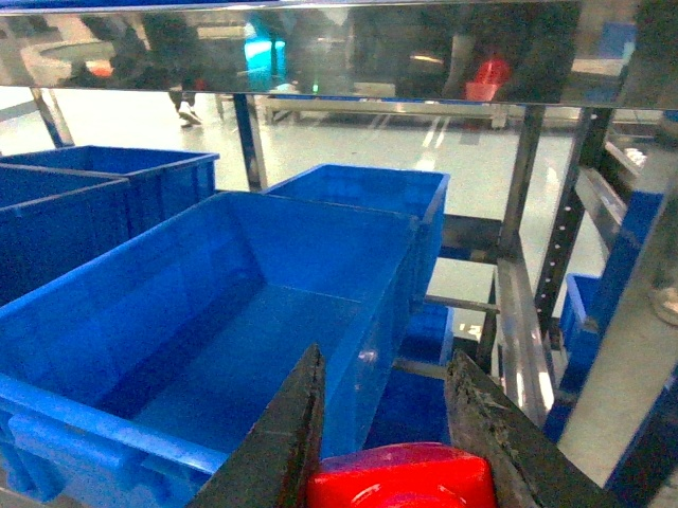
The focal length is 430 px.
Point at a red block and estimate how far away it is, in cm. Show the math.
Location: (403, 482)
Edge pixels: (317, 475), (491, 475)
Apparent span = 491 − 317 = 174 px
Physical span ≈ 3.0 cm
Depth = focal length × physical span / apparent span = 430 × 3.0 / 174 = 7.4 cm
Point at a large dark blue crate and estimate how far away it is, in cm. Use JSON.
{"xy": [160, 307], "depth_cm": 55.9}
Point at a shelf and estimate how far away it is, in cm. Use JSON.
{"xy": [519, 180], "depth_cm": 89.4}
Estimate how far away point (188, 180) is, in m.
1.061
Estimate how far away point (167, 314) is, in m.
0.575
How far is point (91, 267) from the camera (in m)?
0.452
